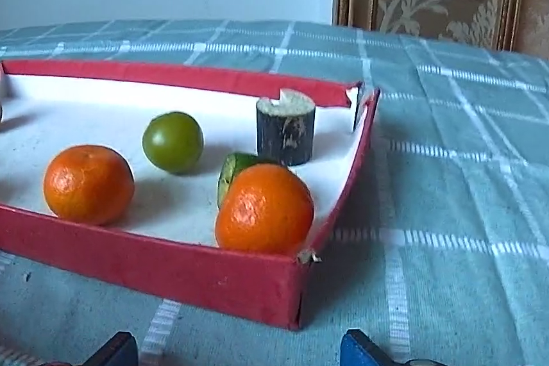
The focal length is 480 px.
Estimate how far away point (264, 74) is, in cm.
32.0
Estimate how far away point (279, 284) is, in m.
0.17
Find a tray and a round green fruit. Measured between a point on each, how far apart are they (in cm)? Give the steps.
Tray: at (164, 252), depth: about 17.1 cm
Round green fruit: at (174, 142), depth: about 25.8 cm
Gap in the image plane: about 5.6 cm
Depth gap = 25.8 - 17.1 = 8.7 cm
Straight-line distance = sqrt(gap in the image plane^2 + depth gap^2) = sqrt(5.6^2 + 8.7^2) = 10.3 cm
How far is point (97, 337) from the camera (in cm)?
17.5
